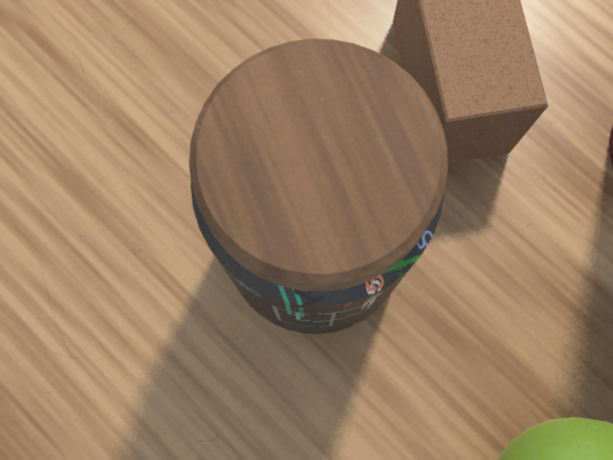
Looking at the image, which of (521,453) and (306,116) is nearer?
(306,116)

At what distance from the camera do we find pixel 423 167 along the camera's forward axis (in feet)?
0.520

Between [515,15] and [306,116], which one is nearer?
[306,116]

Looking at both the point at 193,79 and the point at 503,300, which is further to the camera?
the point at 193,79

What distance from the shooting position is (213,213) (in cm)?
15.6

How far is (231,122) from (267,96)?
0.011 metres

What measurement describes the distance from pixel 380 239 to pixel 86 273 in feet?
0.481

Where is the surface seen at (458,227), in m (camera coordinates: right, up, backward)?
(0.058, 0.001, -0.265)

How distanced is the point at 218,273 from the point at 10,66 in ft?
0.400

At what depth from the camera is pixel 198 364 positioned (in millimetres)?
253

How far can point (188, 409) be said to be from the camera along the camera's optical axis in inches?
9.83

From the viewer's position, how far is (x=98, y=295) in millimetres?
260

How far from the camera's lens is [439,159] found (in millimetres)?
159

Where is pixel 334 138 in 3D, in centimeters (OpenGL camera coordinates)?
(0.7, 2.1, -16.0)

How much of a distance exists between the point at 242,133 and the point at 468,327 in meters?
0.135

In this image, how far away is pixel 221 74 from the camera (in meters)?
0.280

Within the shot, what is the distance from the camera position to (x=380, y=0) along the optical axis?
0.943ft
